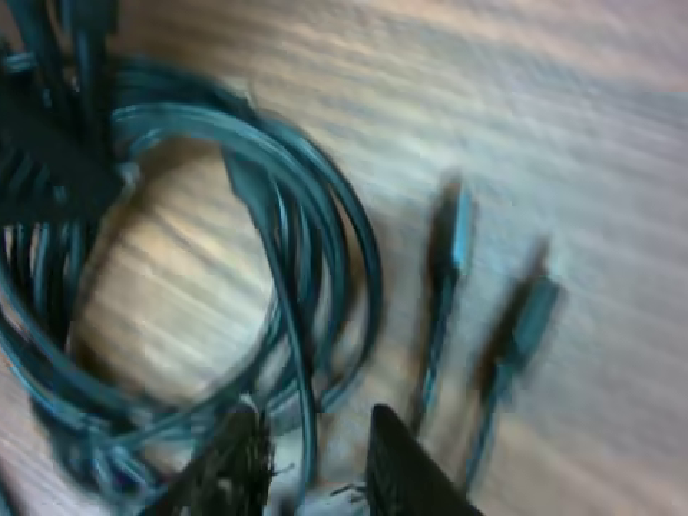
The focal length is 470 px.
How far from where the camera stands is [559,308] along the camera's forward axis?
0.450 feet

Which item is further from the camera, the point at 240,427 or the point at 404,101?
the point at 404,101

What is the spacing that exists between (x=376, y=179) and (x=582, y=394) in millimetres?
87

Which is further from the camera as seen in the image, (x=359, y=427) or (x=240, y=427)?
(x=359, y=427)

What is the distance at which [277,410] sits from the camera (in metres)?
0.144

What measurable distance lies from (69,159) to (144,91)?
0.032 metres

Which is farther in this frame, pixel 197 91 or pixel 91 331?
pixel 91 331

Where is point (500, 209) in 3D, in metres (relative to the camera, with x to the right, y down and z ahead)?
(0.046, -0.014, 0.140)

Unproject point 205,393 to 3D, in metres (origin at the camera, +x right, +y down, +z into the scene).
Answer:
(-0.044, 0.043, 0.147)

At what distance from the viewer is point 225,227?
0.148 meters

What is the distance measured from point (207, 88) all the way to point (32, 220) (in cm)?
5.8

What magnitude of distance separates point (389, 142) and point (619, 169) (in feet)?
0.221

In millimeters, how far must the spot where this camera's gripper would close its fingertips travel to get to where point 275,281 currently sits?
54

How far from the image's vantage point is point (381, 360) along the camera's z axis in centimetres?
14.2

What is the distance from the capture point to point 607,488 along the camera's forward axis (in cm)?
13.4

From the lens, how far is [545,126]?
140mm

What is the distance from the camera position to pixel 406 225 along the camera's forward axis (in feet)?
0.468

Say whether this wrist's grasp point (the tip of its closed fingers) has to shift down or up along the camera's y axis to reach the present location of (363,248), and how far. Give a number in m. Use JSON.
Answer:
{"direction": "up", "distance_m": 0.037}

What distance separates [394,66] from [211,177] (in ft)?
0.223

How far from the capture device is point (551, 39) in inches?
5.54

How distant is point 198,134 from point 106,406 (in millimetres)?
90

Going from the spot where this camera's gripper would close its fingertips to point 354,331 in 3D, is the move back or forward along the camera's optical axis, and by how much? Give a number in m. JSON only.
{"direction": "forward", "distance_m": 0.048}

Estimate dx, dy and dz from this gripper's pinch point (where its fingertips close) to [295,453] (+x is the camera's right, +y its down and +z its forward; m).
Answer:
(-0.011, 0.026, 0.048)

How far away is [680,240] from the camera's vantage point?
135 mm

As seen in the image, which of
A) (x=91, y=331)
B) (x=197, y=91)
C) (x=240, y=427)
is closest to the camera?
(x=240, y=427)

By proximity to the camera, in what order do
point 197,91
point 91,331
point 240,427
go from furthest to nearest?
point 91,331, point 197,91, point 240,427

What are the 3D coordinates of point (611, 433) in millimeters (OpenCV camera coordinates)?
(76, 50, 134)
